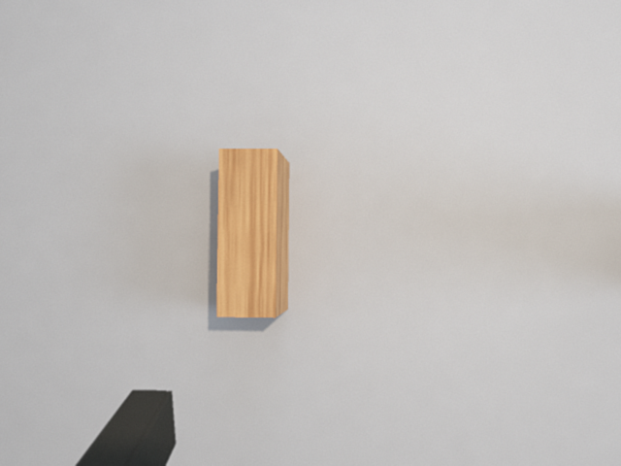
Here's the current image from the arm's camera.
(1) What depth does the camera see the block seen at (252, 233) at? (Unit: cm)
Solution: 31.8 centimeters
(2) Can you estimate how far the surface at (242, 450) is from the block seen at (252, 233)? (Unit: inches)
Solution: 5.6 inches
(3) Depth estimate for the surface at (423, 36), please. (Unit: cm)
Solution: 36.3 centimeters
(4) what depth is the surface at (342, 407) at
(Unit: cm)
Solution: 35.9 centimeters
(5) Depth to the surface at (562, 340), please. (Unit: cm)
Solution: 34.8 centimeters
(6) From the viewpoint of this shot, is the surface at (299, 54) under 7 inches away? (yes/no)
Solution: No
